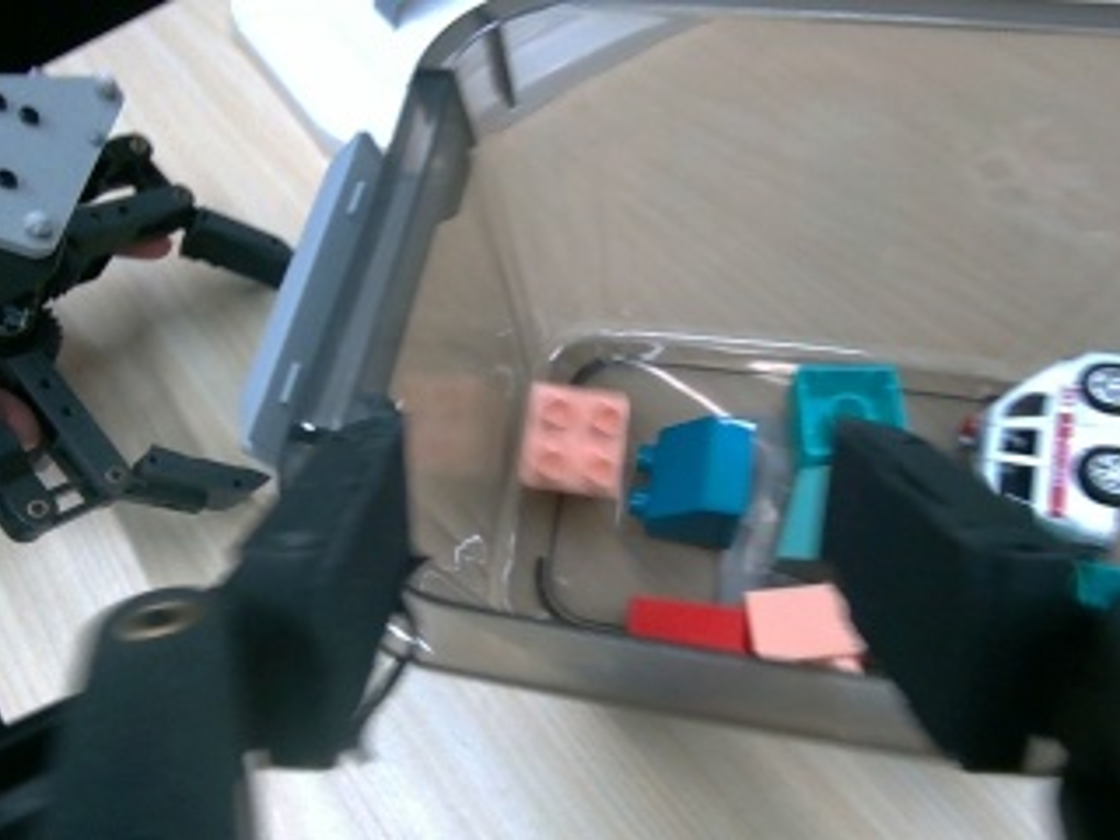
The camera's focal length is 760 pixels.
Suppose a haze effect is added that grows stronger toward the bottom of the picture; which of the blue brick near (701, 477) or the red brick near (687, 621) looks hazier?
[a] the blue brick [b] the red brick
Answer: b
If the white toy car slid into the pink brick near (575, 435), which way would the pink brick near (575, 435) get knocked from the camera's view, left or right?
[a] left [b] right
Answer: a
If this photo were printed across a two-page spread, which page would the white toy car be on, left or right?
[a] right [b] left
Answer: a
